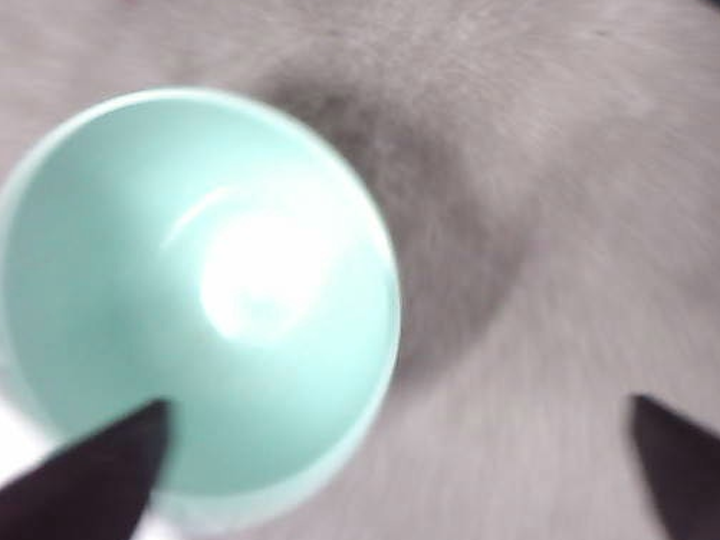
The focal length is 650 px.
Seen from the camera, the mint-teal bowl seen at x=89, y=206 lies at a depth of 0.200m.
The camera's distance to the point at x=480, y=507 is greater than its distance to the point at x=301, y=150 by 0.031m.
The depth at the point at x=579, y=106 is 0.203m.
From the look of it, the point at x=584, y=85 is 0.202m from the camera.
